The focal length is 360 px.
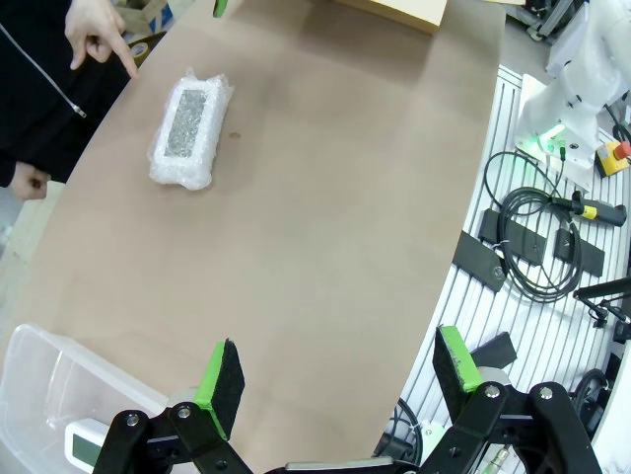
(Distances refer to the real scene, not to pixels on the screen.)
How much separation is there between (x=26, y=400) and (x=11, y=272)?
1.305m

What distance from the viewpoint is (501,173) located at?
66.5 centimetres

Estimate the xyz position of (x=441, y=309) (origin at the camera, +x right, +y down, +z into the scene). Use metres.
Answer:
(0.226, 0.124, 0.603)

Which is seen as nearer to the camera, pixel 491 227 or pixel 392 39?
pixel 392 39

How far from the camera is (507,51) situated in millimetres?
1651

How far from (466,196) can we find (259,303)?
333mm

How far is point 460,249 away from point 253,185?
38.3 cm

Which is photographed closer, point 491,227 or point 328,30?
point 328,30

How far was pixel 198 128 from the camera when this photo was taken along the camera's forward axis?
1.483 ft

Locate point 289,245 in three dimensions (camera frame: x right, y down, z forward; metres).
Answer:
(-0.033, 0.007, 0.471)

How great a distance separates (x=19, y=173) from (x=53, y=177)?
12.9cm

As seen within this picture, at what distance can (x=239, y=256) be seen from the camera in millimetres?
465

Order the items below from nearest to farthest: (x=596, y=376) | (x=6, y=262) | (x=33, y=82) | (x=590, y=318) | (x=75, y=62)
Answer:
(x=75, y=62) → (x=33, y=82) → (x=596, y=376) → (x=590, y=318) → (x=6, y=262)

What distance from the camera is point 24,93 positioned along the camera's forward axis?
0.413 metres

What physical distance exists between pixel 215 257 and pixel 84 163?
0.936 ft

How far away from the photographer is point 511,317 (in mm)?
600

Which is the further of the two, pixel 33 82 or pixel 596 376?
pixel 596 376

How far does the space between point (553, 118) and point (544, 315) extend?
407 millimetres

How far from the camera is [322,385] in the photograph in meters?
0.432

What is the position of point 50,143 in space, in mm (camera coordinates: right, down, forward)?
(-503, -183, 532)

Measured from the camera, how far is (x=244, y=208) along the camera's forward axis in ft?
1.573

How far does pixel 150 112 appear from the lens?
0.511 meters

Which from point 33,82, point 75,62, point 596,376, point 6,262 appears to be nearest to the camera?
point 75,62
